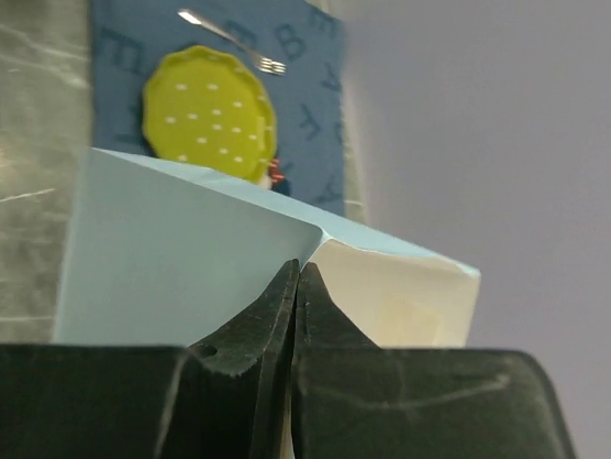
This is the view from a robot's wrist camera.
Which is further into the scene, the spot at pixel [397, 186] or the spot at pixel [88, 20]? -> the spot at pixel [397, 186]
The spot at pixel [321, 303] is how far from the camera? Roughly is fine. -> 10 cm
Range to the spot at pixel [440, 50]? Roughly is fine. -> 65 cm
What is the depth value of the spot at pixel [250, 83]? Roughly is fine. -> 61 cm
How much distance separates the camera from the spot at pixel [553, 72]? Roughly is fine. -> 55 cm
